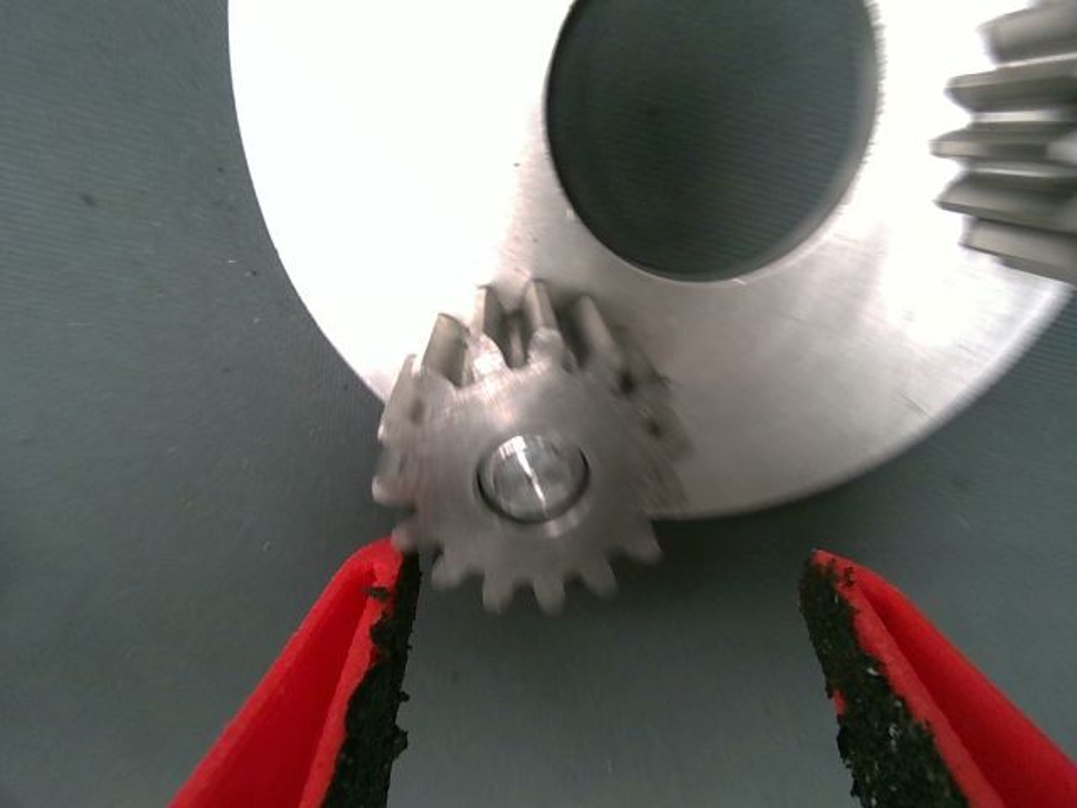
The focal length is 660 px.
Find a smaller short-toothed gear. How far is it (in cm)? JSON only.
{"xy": [530, 470], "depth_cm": 8.5}
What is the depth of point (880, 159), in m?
0.101
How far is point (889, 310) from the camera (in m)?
0.110
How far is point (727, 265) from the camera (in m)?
0.111
